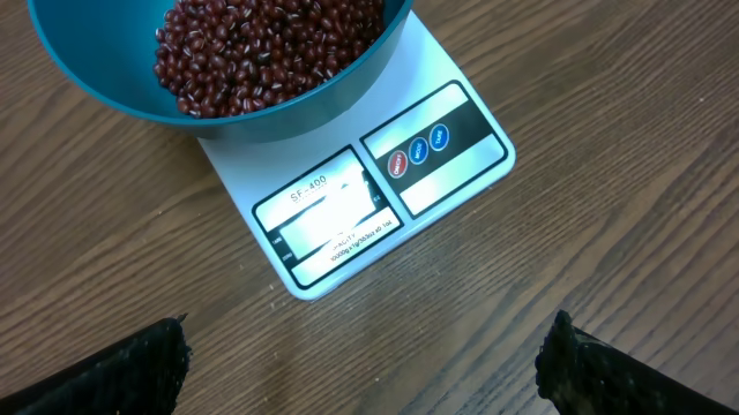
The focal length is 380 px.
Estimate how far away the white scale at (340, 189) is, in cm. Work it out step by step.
Physical span ≈ 15.0 cm
Opposite edges: (250, 225), (470, 85)
Span in the image = √((470 - 250)² + (225 - 85)²) = 261 px
Depth = focal length × physical span / span in the image = 380 × 15.0 / 261 = 21.8 cm
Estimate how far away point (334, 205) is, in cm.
21.1
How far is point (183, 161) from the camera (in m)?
0.241
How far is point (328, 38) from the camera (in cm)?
19.0
